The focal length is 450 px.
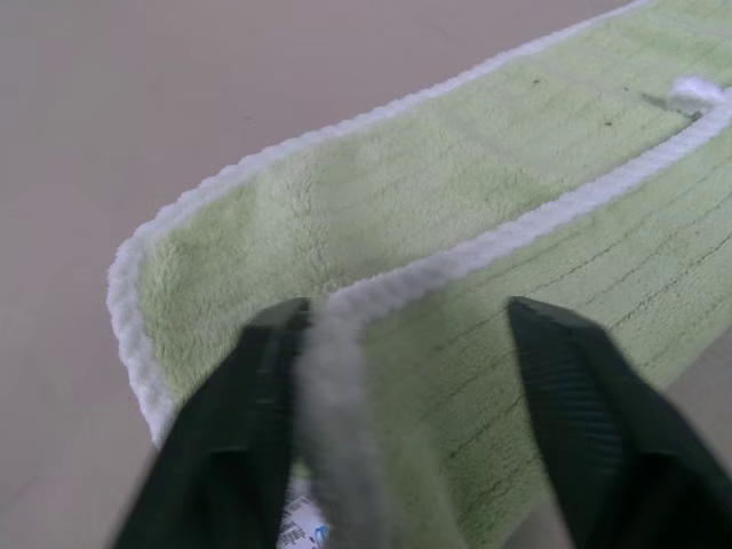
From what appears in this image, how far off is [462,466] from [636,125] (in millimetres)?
148

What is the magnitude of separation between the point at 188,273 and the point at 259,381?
0.173 ft

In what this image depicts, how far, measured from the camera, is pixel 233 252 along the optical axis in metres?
0.117

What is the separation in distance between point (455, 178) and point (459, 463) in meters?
0.088

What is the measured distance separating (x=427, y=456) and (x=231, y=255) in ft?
0.222

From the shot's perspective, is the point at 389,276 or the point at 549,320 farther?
the point at 389,276

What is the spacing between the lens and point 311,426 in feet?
0.256

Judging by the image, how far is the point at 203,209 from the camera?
0.118m

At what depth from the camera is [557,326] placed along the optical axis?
8.0 centimetres

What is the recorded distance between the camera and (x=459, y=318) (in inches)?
4.39

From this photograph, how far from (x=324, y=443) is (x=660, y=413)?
0.052 m

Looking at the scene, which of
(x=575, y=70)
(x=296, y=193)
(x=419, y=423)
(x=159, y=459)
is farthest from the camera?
(x=575, y=70)

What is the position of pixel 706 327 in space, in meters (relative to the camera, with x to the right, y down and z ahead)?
(0.095, 0.014, 0.124)

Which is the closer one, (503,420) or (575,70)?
(503,420)

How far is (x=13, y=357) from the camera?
11.4 centimetres

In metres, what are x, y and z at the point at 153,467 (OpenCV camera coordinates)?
(-0.030, 0.027, 0.062)

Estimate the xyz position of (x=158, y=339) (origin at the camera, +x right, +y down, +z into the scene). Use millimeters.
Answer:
(-47, 14, 101)

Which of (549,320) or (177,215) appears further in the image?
(177,215)

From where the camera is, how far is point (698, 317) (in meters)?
0.124

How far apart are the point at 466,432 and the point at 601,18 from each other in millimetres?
221

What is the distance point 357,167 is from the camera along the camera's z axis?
143mm

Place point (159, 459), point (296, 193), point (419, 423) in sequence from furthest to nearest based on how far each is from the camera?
1. point (296, 193)
2. point (419, 423)
3. point (159, 459)

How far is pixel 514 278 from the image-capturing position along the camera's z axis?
11.9 centimetres
